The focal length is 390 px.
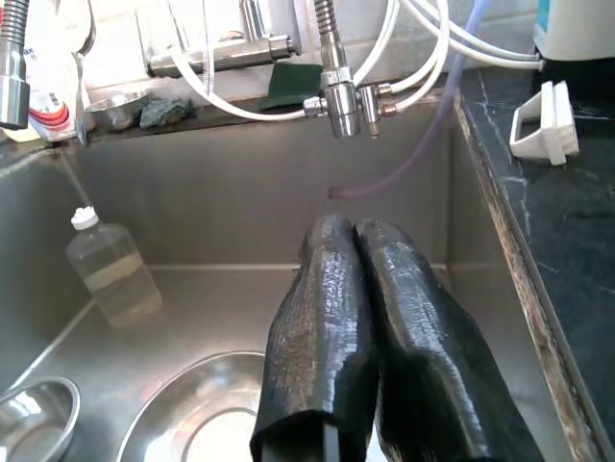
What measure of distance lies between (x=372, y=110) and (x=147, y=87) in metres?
0.367

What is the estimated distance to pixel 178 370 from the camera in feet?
1.490

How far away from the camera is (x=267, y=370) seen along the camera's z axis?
0.059 m

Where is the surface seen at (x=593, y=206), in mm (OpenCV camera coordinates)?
(138, -7, 185)

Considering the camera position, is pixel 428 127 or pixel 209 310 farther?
pixel 209 310

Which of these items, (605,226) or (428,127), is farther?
(428,127)

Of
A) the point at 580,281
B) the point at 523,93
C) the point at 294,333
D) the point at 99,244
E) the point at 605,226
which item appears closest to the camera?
the point at 294,333

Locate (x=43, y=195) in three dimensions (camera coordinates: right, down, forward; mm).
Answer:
(-355, -34, 514)

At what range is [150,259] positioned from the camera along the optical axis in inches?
23.73

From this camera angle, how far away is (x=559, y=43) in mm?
286

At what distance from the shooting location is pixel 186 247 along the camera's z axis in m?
0.578

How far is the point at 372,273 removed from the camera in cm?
7.1

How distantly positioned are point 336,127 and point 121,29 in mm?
366

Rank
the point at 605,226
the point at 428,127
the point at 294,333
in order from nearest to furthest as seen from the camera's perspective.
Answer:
the point at 294,333, the point at 605,226, the point at 428,127

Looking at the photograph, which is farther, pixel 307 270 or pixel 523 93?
pixel 523 93

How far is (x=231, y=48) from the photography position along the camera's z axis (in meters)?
0.421

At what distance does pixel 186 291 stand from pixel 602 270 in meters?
0.511

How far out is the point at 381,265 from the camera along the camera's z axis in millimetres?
71

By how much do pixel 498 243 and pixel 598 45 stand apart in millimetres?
190

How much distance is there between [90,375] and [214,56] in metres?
0.407

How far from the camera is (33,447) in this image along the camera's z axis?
1.296ft

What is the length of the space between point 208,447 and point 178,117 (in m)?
0.374

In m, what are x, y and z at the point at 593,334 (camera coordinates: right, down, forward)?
(0.097, 0.039, 0.130)
